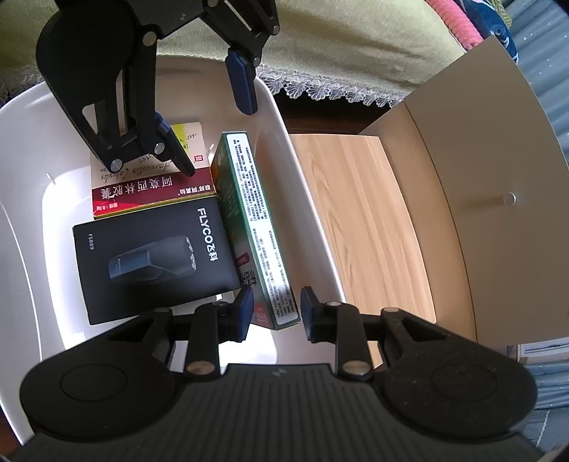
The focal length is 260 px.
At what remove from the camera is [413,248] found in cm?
35.8

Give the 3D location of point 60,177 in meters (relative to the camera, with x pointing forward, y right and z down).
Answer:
(0.189, -0.213, -0.051)

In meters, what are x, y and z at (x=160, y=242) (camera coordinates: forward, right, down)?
(0.184, -0.088, 0.009)

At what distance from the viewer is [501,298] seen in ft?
0.810

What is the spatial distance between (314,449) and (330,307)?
7.0 cm

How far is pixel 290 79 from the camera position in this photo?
0.424 metres

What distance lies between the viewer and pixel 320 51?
373mm

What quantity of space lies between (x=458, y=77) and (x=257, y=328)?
39.0 cm

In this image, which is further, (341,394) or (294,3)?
(294,3)

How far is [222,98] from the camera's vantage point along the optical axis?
193mm

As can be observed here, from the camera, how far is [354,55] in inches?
15.45

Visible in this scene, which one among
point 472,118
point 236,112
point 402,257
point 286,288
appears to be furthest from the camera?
point 402,257

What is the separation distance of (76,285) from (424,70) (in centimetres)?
71.3

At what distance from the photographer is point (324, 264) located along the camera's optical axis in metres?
0.161

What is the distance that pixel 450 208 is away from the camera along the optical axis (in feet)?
1.011

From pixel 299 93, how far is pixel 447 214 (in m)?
0.343

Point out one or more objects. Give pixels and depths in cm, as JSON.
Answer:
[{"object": "bin", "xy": [309, 227], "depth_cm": 16.7}, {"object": "black shaver box", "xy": [153, 263], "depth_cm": 17.8}, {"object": "green box", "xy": [256, 231], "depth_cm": 17.3}, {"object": "red medicine box", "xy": [142, 194], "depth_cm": 18.5}]

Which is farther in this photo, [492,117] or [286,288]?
[492,117]
